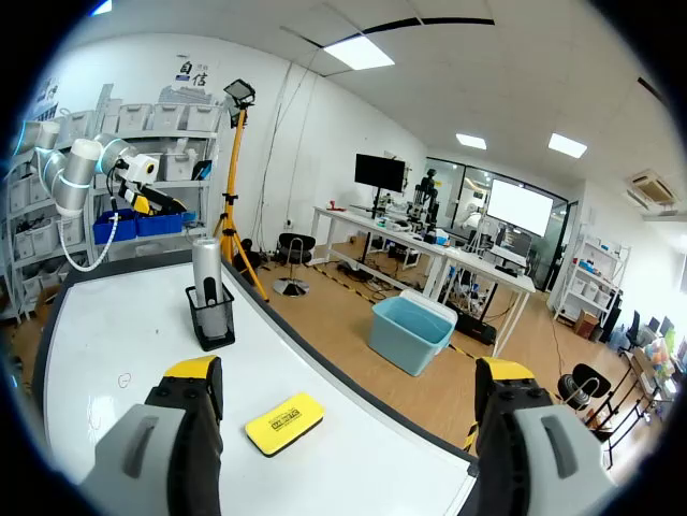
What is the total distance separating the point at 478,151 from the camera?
412.5cm

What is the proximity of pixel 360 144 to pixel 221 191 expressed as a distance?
2.42 meters

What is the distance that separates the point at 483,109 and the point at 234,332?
11.828 ft

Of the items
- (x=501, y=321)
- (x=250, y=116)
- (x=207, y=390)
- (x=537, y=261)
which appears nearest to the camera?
(x=207, y=390)

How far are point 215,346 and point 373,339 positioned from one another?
1340 millimetres

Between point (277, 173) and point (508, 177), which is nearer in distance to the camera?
point (277, 173)

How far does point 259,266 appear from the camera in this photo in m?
2.32

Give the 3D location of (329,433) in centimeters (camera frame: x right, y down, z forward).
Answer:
(-2.8, 23.7, 24.9)

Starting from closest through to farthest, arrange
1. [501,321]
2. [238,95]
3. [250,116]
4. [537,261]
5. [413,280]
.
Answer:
[238,95], [250,116], [501,321], [413,280], [537,261]

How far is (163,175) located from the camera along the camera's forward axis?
1324 millimetres

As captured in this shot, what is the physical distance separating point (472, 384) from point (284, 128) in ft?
10.74

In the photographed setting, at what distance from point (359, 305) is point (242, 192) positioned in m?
1.82

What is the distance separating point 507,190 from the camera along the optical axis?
1.58 m

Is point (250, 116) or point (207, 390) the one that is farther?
point (250, 116)

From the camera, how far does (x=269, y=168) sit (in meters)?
2.48

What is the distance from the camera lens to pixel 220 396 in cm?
7.3

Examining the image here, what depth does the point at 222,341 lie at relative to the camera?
1.176ft

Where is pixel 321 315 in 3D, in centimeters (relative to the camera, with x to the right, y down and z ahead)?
(-23.5, 44.4, 188.4)

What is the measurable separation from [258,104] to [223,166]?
82.9 centimetres

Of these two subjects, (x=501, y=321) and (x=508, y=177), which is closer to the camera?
(x=501, y=321)

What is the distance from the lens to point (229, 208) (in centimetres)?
168.4

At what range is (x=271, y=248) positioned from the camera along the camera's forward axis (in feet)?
9.66

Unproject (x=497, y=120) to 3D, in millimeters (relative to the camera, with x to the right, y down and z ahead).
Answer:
(2228, -2135, 2342)
